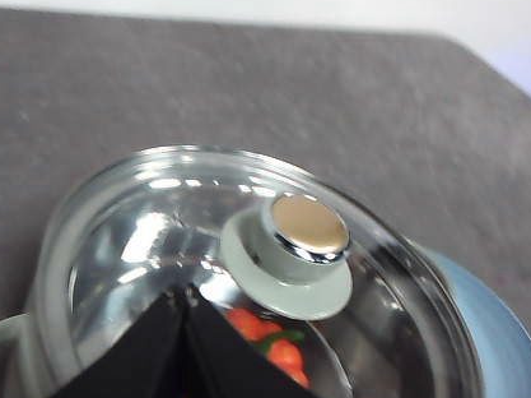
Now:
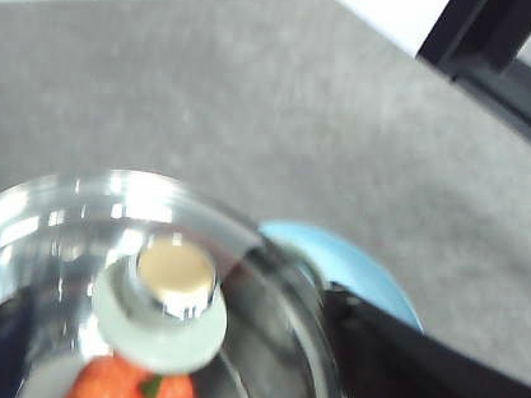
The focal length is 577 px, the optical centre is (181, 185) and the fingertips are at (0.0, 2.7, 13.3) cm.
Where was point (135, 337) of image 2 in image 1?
[261, 279]
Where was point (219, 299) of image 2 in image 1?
[346, 264]
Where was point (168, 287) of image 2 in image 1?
[300, 235]
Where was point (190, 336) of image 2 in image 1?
[313, 289]
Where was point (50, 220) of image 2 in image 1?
[186, 180]
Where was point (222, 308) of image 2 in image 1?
[347, 273]
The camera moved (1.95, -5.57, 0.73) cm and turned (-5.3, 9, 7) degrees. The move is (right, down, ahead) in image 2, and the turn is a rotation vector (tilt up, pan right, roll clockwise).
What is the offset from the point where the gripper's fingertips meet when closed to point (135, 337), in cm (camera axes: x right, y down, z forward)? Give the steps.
Same point in image 1: (261, 279)
Lens distortion: small
Corrected for the turn = (261, 279) rotated by (5.3, -9, -7) degrees = (177, 219)
Parallax in y = 219 - 337 = -118 px
Pixels from centre = 219 - 185 = 34 px
Depth = (focal length · move down - pixels from centre · move ahead) / parallax = (577 · (-5.57) - 34 · 0.73) / (-118) = (-3213.89 - 24.82) / (-118) = -3238.71 / (-118) = 27.4 cm
Right of the camera = (x - centre x) · depth / focal length = (135 - 181) · 27.4 / 577 = -2.2 cm
Down from the camera = (y - centre y) · depth / focal length = (337 - 185) · 27.4 / 577 = 7.2 cm
Offset = (right, down, depth) - fingertips = (-2.2, 7.2, 27.4) - (0.0, 2.7, 13.3) = (-2.2, 4.5, 14.1) cm
Would closing now pinch that exact spot? no
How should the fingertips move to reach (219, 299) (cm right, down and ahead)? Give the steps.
Same point in image 1: (346, 264)
Lens distortion: small
Corrected for the turn = (346, 264) rotated by (5.3, -9, -7) degrees = (256, 194)
Parallax in y = 194 - 299 = -105 px
Pixels from centre = 194 - 185 = 9 px
Depth = (focal length · move down - pixels from centre · move ahead) / parallax = (577 · (-5.57) - 9 · 0.73) / (-105) = (-3213.89 - 6.57) / (-105) = -3220.46 / (-105) = 30.7 cm
Right of the camera = (x - centre x) · depth / focal length = (219 - 181) · 30.7 / 577 = 2.0 cm
Down from the camera = (y - centre y) · depth / focal length = (299 - 185) · 30.7 / 577 = 6.1 cm
Offset = (right, down, depth) - fingertips = (2.0, 6.1, 30.7) - (0.0, 2.7, 13.3) = (2.0, 3.4, 17.4) cm
Would closing now pinch that exact spot? no
